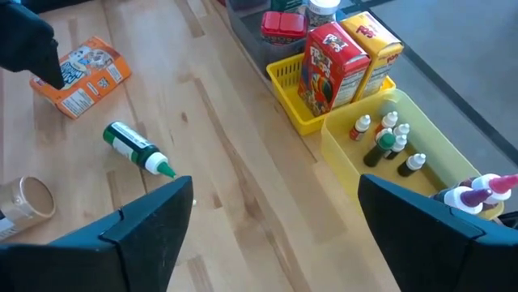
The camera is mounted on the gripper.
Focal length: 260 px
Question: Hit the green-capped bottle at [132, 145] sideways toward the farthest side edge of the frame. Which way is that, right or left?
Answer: Right.

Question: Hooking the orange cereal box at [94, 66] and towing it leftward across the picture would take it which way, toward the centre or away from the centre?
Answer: Away from the centre.

